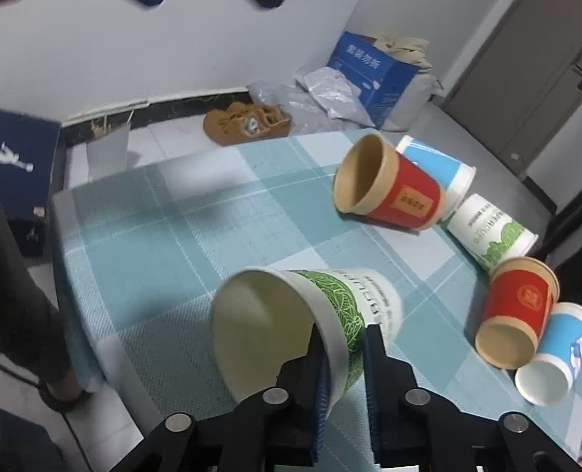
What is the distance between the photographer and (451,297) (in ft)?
0.78

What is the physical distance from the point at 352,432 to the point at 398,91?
130.5 cm

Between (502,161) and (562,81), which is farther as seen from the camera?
(502,161)

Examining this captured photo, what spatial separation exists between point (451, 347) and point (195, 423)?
19.6 centimetres

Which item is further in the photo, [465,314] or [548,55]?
[548,55]

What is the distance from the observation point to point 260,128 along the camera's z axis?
88.7 centimetres

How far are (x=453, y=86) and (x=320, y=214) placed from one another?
234.5 cm

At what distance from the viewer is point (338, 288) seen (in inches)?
4.65

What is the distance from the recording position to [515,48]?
4.996 ft

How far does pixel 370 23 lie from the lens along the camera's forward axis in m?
1.14

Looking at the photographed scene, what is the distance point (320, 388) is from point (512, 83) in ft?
7.97

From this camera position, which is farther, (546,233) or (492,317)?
(546,233)

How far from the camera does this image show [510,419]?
5.4 cm

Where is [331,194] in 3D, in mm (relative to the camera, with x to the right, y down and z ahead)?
(34, -36, 269)

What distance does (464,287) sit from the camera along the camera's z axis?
252mm

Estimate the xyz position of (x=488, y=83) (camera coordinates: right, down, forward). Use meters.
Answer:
(1.351, -1.128, 1.783)

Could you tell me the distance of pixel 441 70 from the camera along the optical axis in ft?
6.12

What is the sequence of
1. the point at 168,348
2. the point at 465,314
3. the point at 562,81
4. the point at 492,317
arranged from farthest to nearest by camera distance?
the point at 562,81
the point at 465,314
the point at 492,317
the point at 168,348

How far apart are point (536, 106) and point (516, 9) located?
756mm

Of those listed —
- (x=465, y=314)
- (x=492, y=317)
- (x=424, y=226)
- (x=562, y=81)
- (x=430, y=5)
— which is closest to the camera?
(x=492, y=317)

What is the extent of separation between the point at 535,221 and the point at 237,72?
173.0cm

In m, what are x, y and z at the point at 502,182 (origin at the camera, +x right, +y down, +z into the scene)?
(1.280, -0.350, 1.634)

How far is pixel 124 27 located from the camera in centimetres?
61.0
